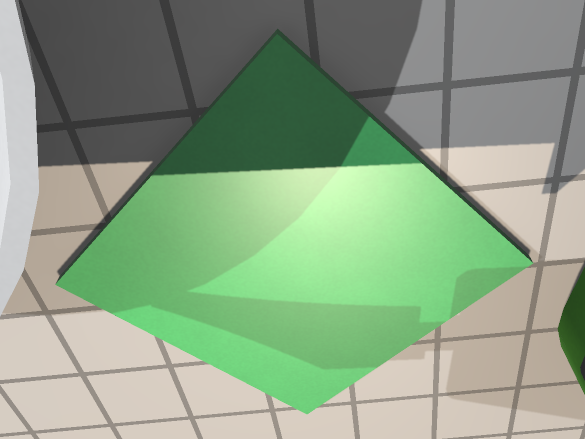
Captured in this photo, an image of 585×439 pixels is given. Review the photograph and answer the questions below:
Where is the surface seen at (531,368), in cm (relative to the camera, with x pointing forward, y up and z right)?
(14.4, -4.0, 6.4)

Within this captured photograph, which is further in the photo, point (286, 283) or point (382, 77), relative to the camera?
point (286, 283)

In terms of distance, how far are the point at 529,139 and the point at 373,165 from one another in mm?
30

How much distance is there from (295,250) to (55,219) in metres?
0.049

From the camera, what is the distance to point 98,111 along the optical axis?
10.1 cm

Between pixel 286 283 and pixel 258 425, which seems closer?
pixel 286 283

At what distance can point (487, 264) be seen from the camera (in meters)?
0.118

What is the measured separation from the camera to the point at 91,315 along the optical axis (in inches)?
5.21

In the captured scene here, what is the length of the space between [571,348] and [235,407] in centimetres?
8.9

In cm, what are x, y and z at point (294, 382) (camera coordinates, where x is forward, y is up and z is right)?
(14.3, -4.2, 0.1)

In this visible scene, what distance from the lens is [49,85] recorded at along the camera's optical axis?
98 mm

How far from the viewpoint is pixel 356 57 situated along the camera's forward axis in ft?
0.309

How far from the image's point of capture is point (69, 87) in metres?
0.098

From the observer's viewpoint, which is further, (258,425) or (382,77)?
(258,425)

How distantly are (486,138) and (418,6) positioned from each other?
2.9 cm

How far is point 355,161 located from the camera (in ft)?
0.338

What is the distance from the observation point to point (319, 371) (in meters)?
0.140

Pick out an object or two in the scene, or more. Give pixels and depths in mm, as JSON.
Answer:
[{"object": "tile", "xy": [292, 238], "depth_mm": 114}]
